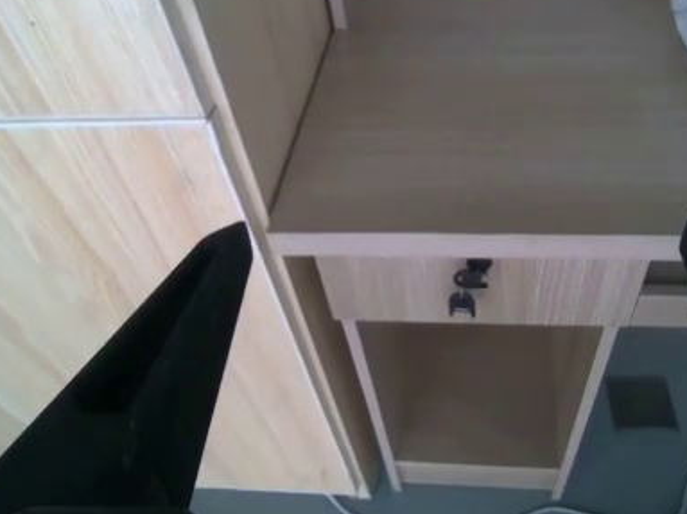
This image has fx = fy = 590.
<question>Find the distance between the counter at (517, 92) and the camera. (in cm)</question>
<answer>56.4 centimetres.</answer>
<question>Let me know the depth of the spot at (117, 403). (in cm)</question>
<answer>It's 9.0 centimetres away.</answer>
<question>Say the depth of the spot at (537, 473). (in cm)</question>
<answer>The camera is 90.9 centimetres from the spot at (537, 473).</answer>
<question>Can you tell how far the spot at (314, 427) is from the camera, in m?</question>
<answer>It's roughly 0.778 metres from the lens.</answer>
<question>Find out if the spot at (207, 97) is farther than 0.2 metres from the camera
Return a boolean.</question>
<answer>True</answer>
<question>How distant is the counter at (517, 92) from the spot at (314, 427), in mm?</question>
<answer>It comes to 489 millimetres.</answer>
